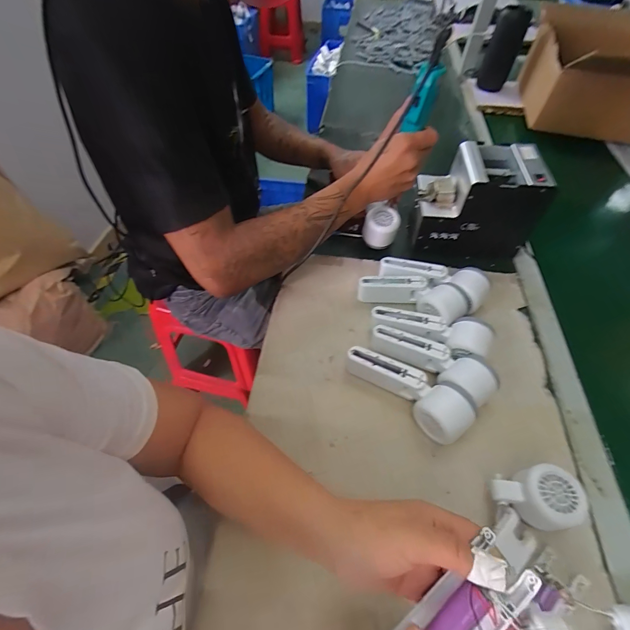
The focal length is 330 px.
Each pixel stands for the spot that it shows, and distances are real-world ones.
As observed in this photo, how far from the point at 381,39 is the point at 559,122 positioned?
2.664ft

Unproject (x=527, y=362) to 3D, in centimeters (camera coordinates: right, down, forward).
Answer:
(29.9, 6.7, 46.3)

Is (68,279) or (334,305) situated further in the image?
(68,279)

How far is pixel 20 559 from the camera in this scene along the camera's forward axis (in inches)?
6.45

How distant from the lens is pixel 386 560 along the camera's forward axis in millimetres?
217

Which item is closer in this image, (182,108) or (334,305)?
(334,305)

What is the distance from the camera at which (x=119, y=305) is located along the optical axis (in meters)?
1.335

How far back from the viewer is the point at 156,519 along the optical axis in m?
0.247

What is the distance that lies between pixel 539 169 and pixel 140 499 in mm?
646

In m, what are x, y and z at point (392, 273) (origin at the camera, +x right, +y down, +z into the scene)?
(0.125, -0.067, 0.530)

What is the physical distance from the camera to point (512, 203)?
50.4 cm

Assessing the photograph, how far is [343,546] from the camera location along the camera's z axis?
0.756 ft

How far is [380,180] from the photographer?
48.9 cm

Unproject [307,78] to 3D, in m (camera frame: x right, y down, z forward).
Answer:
(-0.045, -1.413, 1.968)

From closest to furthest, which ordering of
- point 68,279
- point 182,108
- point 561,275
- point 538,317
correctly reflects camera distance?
point 538,317
point 182,108
point 68,279
point 561,275

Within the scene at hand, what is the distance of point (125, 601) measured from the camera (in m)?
0.203

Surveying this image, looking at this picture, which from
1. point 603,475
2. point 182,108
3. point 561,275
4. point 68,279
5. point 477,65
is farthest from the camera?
point 561,275

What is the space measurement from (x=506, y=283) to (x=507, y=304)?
0.051 m

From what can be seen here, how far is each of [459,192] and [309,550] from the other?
543 mm

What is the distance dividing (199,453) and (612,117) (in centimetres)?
109.2

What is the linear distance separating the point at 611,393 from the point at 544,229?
0.597 meters

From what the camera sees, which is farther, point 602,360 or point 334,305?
point 602,360

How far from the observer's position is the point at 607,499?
37.1 centimetres
